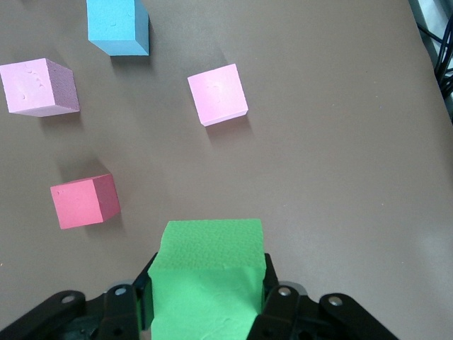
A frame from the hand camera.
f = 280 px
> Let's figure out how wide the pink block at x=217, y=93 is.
I'd say 6.2 cm.
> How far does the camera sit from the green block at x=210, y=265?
12.5 cm from the camera.
